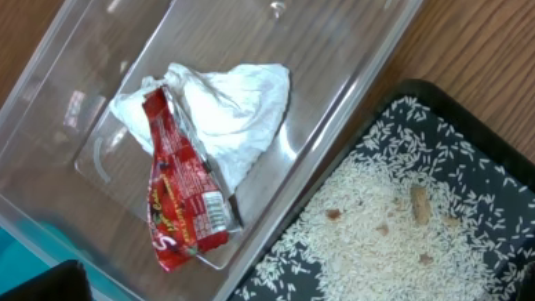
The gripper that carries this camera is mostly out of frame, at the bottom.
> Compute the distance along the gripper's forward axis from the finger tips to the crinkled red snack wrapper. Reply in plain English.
Measured along the approach axis, the fingertips are short of the crinkled red snack wrapper by 21.1 cm.
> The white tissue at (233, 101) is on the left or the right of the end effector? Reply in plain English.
From the hand's current position, the white tissue is to the left.
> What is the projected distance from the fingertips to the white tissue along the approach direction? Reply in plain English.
The white tissue lies ahead of the gripper tips, along the gripper axis, by 25.1 cm.
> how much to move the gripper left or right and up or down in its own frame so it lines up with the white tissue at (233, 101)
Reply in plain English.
Aligning the claw with the white tissue at (233, 101) in the gripper's frame takes 5.5 cm left and 5.8 cm down.
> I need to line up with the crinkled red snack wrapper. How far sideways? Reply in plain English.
For the fingers to line up with the crinkled red snack wrapper, the hand should shift 8.8 cm left.
